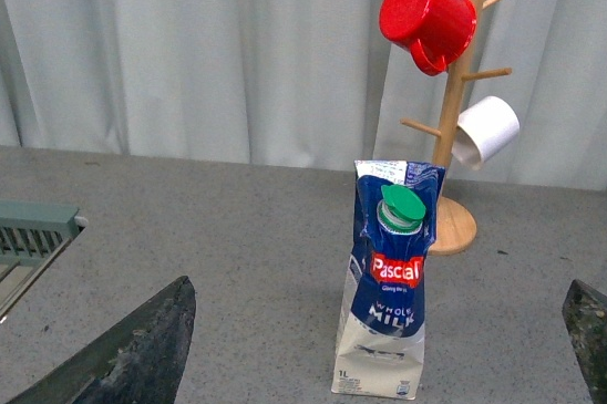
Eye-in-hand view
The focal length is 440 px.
(1) If a curtain were drawn across the photo starting from the left edge, would the green cap @ (403, 210) be hidden before the centre is?
Solution: No.
(2) In the camera image, does the red cup fail to be on the gripper's left?
Solution: Yes.
